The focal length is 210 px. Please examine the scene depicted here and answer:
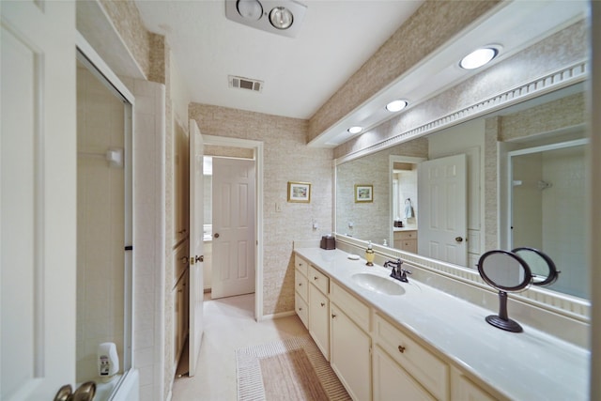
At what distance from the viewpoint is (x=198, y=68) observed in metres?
1.65

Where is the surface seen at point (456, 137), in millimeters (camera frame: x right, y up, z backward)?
(982, 395, -1326)

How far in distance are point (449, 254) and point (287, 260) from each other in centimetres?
167

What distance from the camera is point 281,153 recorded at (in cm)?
252

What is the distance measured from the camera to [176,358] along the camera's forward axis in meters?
1.72

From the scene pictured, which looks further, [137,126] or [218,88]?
[218,88]

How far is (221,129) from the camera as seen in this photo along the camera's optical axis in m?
2.30

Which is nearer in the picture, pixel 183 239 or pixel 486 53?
pixel 486 53

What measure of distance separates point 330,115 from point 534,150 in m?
1.48

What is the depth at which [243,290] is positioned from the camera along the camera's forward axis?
3211mm

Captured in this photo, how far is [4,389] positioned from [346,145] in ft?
8.47

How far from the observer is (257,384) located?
1.59 metres

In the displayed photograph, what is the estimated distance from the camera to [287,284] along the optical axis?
2.56 meters

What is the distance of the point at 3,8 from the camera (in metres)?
0.39

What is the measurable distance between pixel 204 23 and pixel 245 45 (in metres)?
0.26

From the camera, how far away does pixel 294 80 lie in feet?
5.92

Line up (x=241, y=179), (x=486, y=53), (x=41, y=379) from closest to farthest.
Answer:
(x=41, y=379)
(x=486, y=53)
(x=241, y=179)

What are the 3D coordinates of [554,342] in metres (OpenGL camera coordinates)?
(1.03, -0.57, -0.85)

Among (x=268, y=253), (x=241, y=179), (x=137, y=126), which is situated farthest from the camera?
(x=241, y=179)

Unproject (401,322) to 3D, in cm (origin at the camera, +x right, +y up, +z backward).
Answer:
(48, -57, -99)

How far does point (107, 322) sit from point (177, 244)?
0.61 m

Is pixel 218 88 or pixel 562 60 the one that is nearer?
pixel 562 60

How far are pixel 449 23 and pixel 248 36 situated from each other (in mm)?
1094
